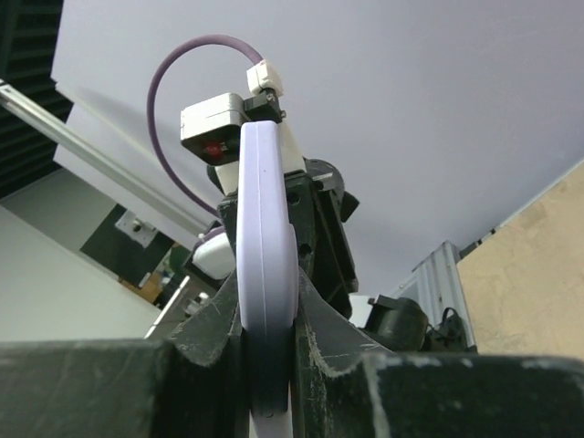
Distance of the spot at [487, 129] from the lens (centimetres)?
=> about 66.7 cm
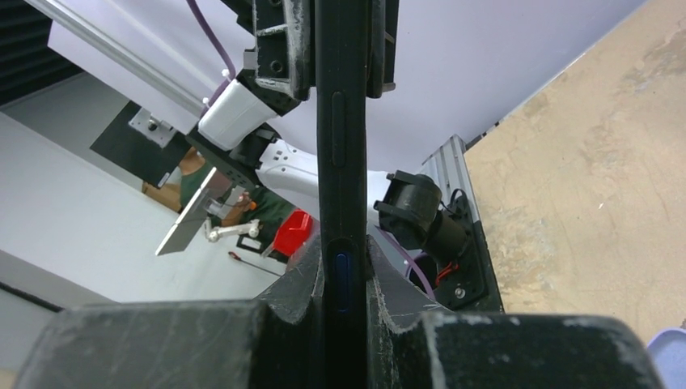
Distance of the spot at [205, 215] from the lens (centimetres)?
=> about 126.0 cm
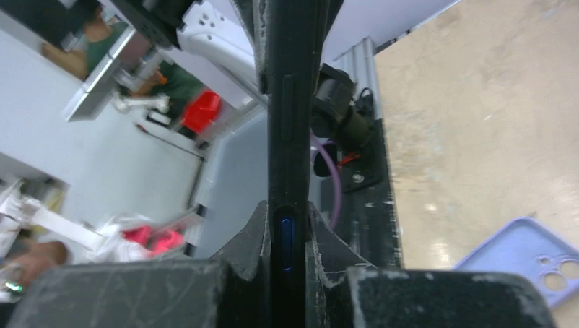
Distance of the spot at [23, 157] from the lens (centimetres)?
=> about 215.3 cm
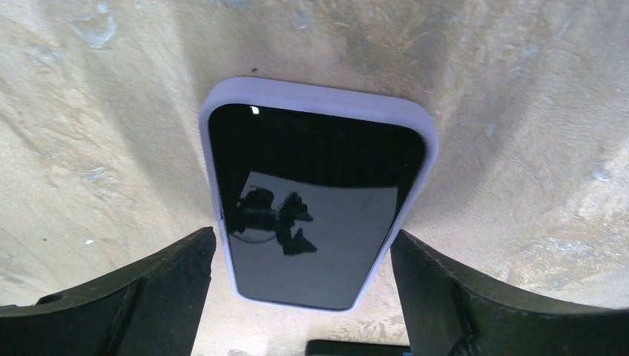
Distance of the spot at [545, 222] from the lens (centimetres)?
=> about 14.3 cm
